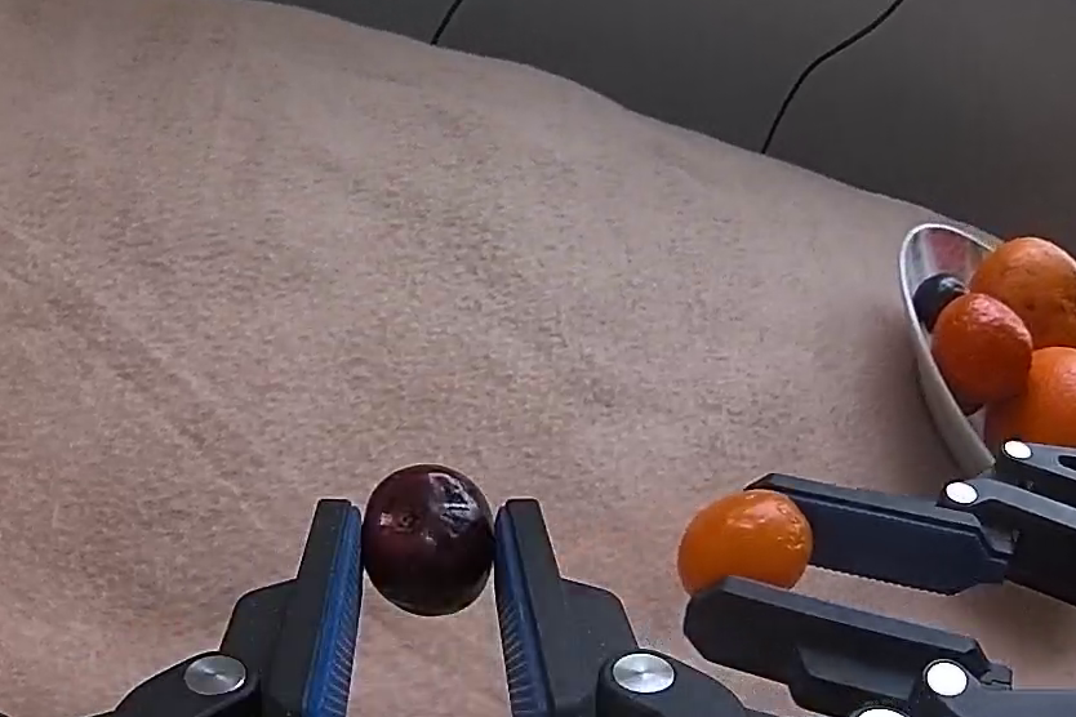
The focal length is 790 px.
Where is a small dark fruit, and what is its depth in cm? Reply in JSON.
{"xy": [426, 542], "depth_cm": 12.0}
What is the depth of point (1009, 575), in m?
0.13
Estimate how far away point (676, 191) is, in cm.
30.6
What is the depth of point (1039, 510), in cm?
12.5
